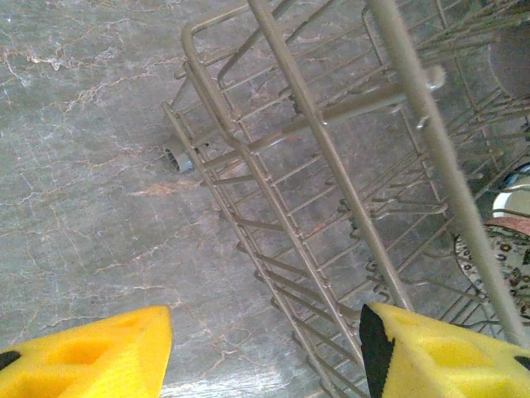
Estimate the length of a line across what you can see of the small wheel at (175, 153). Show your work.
Actual size ~ 2.8 cm
Endpoints: (168, 141), (187, 172)
Apparent size = sqrt((187 - 168)**2 + (172 - 141)**2) = 36 px
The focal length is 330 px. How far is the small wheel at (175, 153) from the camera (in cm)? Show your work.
Distance from the camera = focal length * actual size / apparent size = 330 * 2.8 / 36 = 25.7 cm
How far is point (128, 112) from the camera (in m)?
0.271
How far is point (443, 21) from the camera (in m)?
0.414
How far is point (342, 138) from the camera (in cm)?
35.5
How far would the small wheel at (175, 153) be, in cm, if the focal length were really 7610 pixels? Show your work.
Distance from the camera = focal length * actual size / apparent size = 7610 * 2.8 / 36 = 591.9 cm
